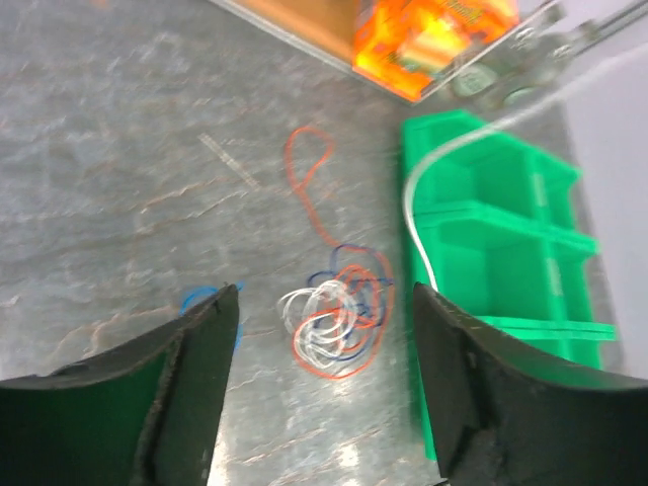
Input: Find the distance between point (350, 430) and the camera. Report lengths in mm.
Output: ~359 mm
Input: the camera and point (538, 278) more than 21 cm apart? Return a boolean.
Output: True
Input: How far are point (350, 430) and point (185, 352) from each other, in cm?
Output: ~31 cm
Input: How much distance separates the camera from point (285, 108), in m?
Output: ~0.41 m
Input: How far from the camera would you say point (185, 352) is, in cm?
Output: ~9 cm
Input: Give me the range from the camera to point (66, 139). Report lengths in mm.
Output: ~287 mm
